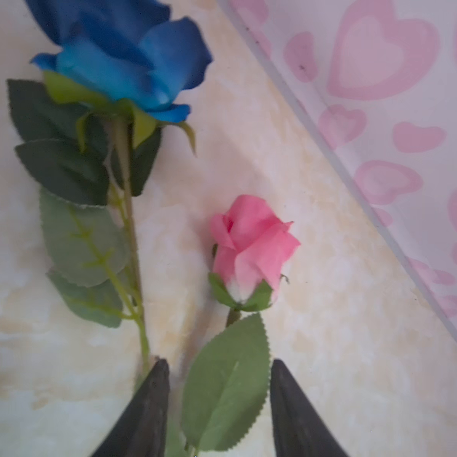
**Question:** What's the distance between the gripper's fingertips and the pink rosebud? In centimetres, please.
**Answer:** ~5.8 cm

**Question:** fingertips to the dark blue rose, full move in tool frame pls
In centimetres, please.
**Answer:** Left 3.7 cm, up 9.8 cm, forward 5.3 cm

